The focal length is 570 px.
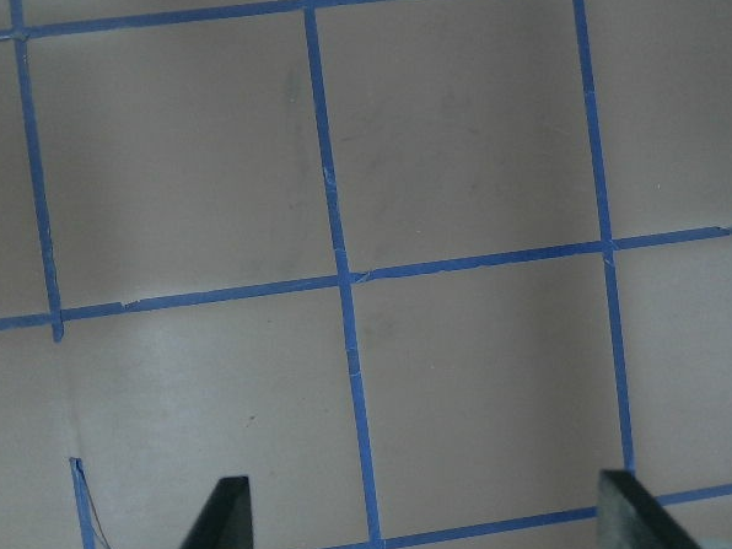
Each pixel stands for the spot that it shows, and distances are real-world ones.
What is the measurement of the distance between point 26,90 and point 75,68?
0.045 m

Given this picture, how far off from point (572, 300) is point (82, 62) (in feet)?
1.546

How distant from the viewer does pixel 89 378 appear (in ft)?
1.625

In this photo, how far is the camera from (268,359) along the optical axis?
50.1 cm

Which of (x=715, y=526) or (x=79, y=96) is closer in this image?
(x=79, y=96)

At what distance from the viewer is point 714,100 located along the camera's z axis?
51.1cm

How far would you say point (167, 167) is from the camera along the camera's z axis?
0.492 metres

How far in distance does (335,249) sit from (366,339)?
0.274 feet

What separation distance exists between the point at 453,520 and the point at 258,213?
325 mm

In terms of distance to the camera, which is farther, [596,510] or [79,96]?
[596,510]

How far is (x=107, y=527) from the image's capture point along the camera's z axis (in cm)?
50.0

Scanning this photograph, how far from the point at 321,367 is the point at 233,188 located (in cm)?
17.3

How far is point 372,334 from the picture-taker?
0.505 meters

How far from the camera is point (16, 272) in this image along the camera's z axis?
490 millimetres

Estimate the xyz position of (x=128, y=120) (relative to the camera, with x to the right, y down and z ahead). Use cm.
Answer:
(-20.1, -13.0, 48.9)

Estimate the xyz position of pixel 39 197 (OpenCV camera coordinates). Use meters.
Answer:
(-0.275, -0.065, 0.488)

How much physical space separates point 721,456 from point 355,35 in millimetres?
509

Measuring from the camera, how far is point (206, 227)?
49.5cm

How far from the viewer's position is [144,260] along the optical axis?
1.620 feet

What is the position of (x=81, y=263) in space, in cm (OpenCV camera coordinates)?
(-24.2, -0.9, 49.2)
